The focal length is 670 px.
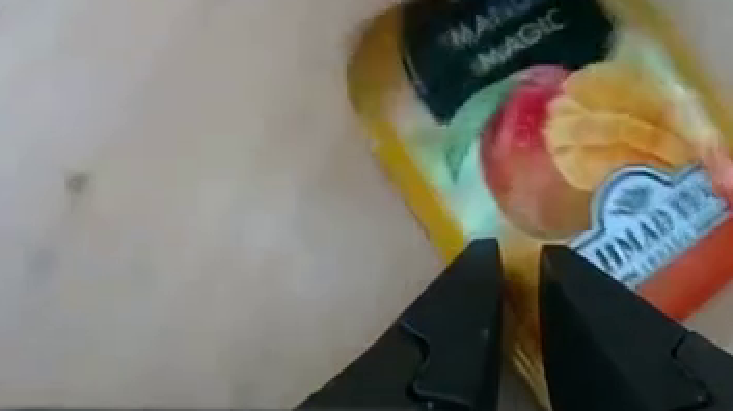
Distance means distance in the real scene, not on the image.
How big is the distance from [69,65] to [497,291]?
6.6 centimetres

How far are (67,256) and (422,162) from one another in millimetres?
49

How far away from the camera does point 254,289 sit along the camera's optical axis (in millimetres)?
93

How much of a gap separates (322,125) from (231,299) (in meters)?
0.028

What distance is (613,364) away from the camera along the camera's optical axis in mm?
68

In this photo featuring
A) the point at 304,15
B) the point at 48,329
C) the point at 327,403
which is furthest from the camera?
the point at 304,15

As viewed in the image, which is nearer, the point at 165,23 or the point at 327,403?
the point at 327,403

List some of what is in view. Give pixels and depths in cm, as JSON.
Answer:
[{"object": "orange-and-yellow tea packet", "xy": [617, 167], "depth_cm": 10.5}]

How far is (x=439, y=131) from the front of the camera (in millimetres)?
105

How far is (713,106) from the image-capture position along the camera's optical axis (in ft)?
0.363

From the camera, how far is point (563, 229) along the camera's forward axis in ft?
0.337

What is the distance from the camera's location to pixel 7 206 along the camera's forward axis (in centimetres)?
9.1

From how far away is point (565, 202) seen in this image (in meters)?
0.103

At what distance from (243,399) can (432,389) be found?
1.38 inches

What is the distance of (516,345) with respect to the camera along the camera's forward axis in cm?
9.9

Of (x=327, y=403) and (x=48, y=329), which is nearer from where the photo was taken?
(x=327, y=403)

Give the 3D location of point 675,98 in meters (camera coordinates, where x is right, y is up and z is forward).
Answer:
(0.054, 0.019, 0.110)

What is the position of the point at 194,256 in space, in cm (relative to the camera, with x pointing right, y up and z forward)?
(-2.2, -0.6, 9.3)
